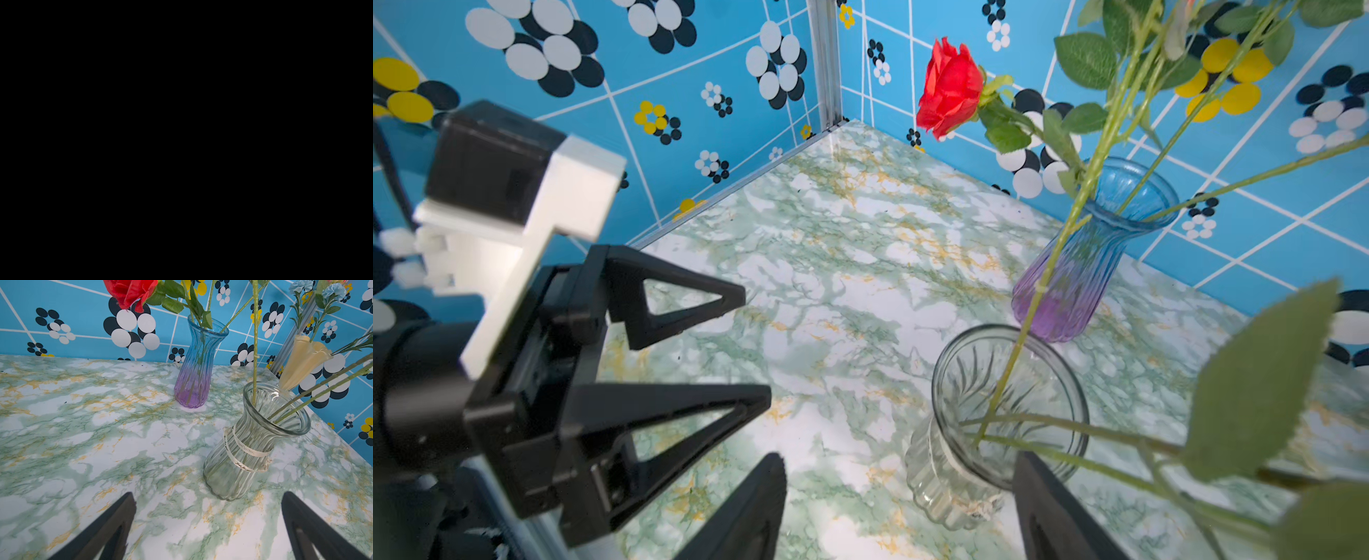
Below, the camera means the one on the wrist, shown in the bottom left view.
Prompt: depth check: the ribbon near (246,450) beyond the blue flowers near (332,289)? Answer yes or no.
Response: No

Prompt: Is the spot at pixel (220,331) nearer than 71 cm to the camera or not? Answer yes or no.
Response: Yes

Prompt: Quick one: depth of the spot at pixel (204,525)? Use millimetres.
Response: 292 mm

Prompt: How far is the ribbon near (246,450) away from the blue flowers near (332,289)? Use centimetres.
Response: 67.8 cm

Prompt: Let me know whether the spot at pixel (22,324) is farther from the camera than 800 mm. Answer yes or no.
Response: No

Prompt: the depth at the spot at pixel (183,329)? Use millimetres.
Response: 568 mm

